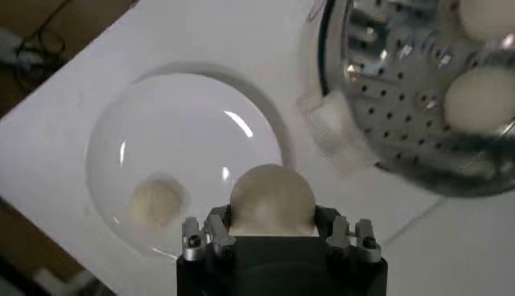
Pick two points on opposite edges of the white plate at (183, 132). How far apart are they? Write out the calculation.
Real span ≈ 31.0 cm
Opposite edges: (102, 216), (241, 93)
Apparent span = √((241 − 102)² + (216 − 93)²) = 186 px
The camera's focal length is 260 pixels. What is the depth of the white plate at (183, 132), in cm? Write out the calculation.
Distance from the camera = focal length × real span / apparent span = 260 × 31.0 / 186 = 43.3 cm
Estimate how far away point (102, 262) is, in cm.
47.4
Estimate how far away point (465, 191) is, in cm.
26.5
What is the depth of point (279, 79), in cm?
43.6
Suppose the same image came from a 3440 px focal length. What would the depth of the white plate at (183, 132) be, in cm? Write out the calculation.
Distance from the camera = focal length × real span / apparent span = 3440 × 31.0 / 186 = 573.3 cm
